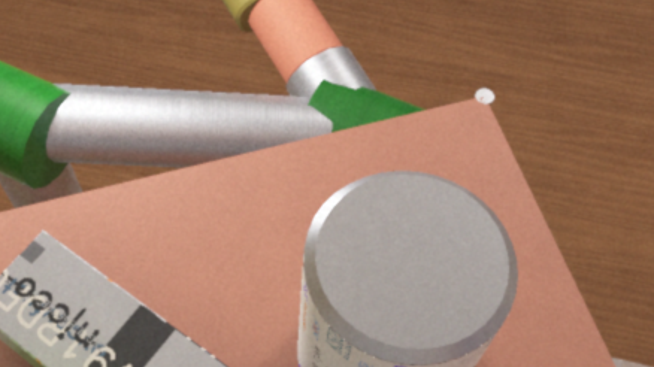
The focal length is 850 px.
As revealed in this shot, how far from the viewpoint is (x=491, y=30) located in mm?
2253

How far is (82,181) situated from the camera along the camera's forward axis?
1979 millimetres

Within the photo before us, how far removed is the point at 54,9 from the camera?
2.231 meters

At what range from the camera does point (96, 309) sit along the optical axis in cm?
35.8

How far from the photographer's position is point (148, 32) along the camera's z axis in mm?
2206

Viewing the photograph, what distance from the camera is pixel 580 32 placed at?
226.1cm
